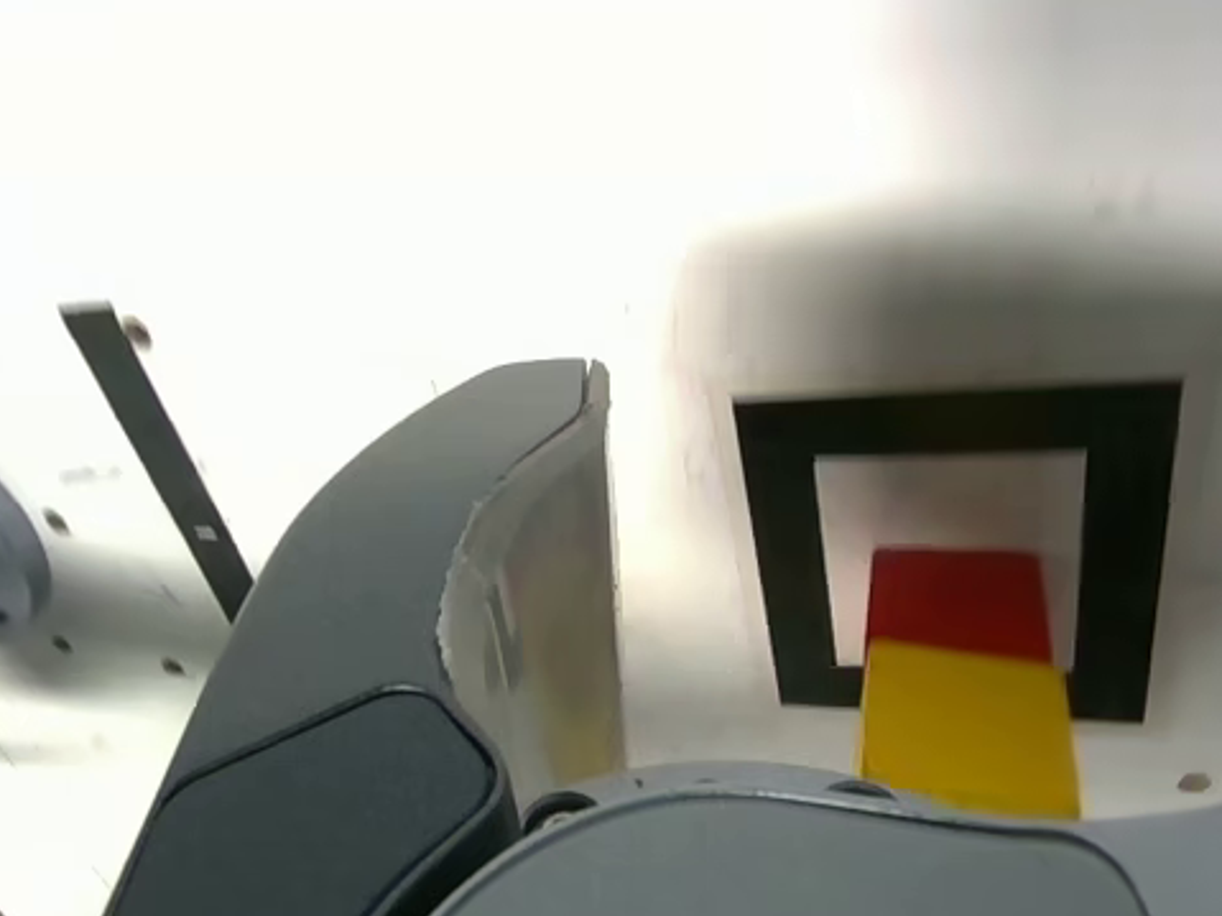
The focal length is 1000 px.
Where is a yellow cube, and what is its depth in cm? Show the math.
Location: (968, 728)
Edges: (863, 715), (1071, 745)
Span in the image = √((1071 − 863)² + (745 − 715)²) = 210 px
Physical span ≈ 4.0 cm
Distance = focal length × physical span ÷ span in the image = 1000 × 4.0 ÷ 210 = 19.0 cm
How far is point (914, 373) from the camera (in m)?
0.226
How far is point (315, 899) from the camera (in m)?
0.061
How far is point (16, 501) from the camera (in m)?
0.343
